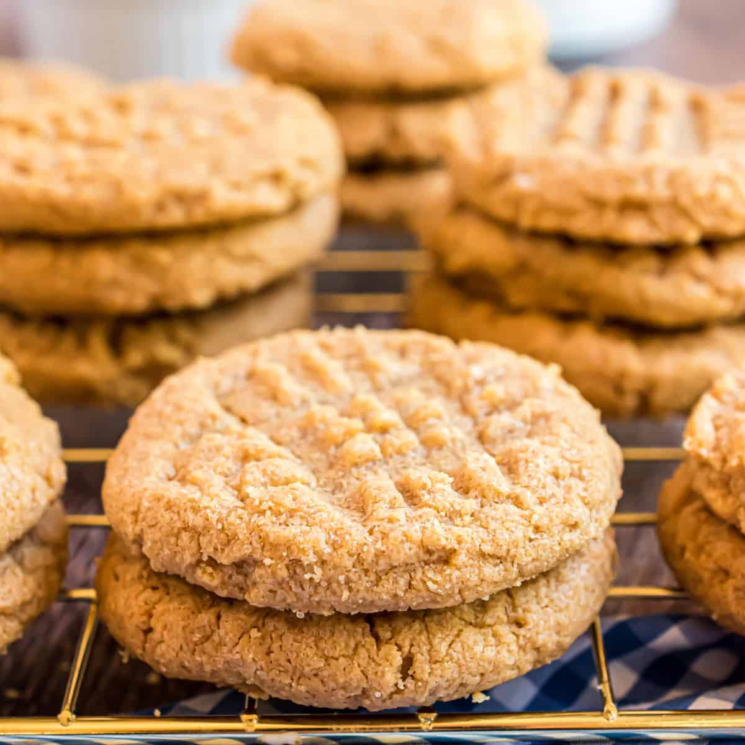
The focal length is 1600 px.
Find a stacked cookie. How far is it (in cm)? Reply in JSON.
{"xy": [357, 518], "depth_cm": 22.6}
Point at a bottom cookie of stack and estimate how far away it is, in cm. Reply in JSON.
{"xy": [349, 641], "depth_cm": 22.7}
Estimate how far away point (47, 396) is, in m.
0.316
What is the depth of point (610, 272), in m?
0.297
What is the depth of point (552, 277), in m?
0.304
